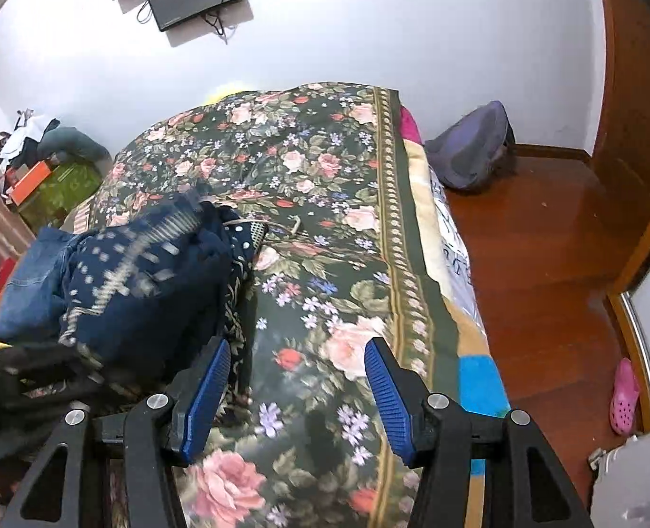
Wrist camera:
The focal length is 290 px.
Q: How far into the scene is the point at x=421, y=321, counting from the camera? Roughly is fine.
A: around 25 cm
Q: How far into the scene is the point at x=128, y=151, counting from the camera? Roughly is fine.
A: around 60 cm
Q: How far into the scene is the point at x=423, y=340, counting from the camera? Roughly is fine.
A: around 23 cm
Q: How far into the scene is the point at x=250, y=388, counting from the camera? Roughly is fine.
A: around 20 cm
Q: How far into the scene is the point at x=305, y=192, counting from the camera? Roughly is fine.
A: around 52 cm
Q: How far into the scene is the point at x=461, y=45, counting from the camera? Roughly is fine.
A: around 98 cm
